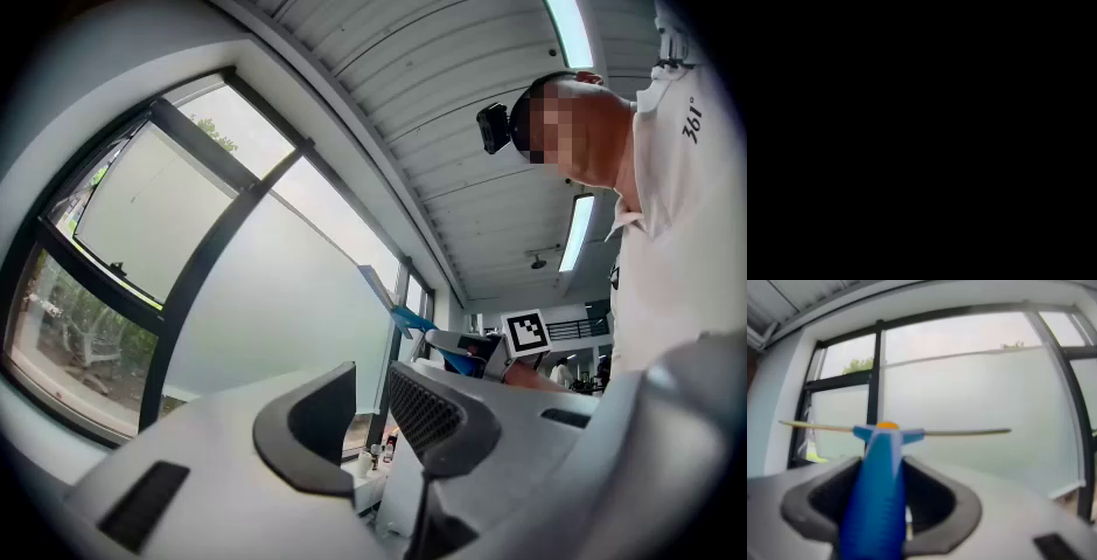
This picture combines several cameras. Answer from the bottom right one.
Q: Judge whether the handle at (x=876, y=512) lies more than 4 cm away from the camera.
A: Yes.
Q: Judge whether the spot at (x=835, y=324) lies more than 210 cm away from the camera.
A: No.
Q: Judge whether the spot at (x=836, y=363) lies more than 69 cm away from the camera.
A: Yes.
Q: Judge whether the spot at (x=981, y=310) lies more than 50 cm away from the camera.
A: Yes.
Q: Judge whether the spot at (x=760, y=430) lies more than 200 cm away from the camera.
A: No.
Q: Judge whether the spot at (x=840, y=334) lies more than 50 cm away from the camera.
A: Yes.
